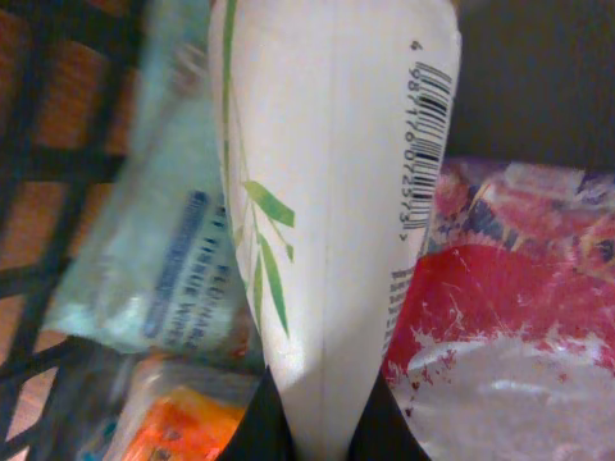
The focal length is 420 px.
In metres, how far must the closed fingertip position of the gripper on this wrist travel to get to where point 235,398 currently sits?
0.05

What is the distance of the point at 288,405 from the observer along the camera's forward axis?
0.227 ft

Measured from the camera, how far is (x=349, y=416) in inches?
2.76

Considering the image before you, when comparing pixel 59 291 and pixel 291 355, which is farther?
pixel 59 291

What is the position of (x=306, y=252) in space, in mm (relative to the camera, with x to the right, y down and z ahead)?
(0, 4, 71)

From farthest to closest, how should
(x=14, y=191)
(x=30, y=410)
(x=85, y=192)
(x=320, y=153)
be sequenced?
(x=30, y=410)
(x=85, y=192)
(x=14, y=191)
(x=320, y=153)

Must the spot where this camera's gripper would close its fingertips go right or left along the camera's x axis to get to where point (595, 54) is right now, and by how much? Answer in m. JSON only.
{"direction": "right", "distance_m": 0.084}

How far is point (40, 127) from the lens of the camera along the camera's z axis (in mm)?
101

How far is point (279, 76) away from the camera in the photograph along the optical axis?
70 millimetres

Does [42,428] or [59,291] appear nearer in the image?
[59,291]

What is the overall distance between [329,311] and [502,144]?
94 millimetres

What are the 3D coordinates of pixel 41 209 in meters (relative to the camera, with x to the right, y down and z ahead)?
(-0.070, -0.006, 0.113)

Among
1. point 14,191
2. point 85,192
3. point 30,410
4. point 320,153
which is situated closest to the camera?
point 320,153

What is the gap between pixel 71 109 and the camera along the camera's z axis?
0.349 feet

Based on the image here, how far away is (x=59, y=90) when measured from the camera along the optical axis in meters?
0.10

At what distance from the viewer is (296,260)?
0.233 ft

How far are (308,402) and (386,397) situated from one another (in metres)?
0.01

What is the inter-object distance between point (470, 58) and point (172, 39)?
0.09 metres

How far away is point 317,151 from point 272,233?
0.02m

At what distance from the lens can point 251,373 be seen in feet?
0.45

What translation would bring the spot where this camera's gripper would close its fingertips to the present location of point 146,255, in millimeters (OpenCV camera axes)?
(-47, -27, 19)

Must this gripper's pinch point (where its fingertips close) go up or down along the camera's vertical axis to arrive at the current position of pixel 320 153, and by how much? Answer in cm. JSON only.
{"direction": "up", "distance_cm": 4.7}

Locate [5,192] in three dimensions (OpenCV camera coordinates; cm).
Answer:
(-7.1, -0.9, 10.1)

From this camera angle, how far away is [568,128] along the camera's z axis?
4.97 inches

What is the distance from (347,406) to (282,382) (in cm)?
1.2
